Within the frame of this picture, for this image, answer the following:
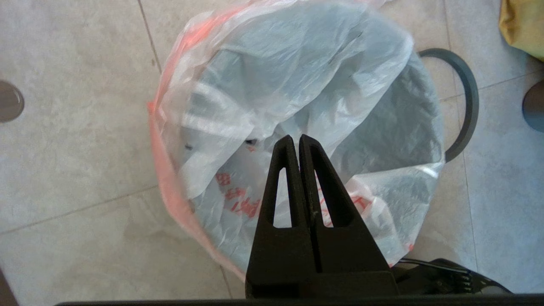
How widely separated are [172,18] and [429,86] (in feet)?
1.287

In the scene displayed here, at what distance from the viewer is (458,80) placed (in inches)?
25.19

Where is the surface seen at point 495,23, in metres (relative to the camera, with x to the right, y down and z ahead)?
(0.535, -0.320, 0.653)

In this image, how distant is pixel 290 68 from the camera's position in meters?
0.218

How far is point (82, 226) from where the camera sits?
436 mm

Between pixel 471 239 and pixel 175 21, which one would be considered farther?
pixel 471 239

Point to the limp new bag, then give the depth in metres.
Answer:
(272,80), 0.217 metres

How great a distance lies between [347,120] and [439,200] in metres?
0.528

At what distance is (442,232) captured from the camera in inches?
26.57

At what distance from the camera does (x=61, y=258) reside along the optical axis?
0.432 meters

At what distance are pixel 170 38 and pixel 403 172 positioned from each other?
1.315ft

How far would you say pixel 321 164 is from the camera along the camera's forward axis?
101 mm

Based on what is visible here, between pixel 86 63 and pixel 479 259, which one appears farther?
pixel 479 259

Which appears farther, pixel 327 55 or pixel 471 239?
pixel 471 239

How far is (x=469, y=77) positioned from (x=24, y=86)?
86.6cm

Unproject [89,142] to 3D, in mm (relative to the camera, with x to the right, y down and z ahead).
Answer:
(-283, -22, 427)

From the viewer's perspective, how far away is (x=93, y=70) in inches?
16.45

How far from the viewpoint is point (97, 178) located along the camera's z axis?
0.436 m
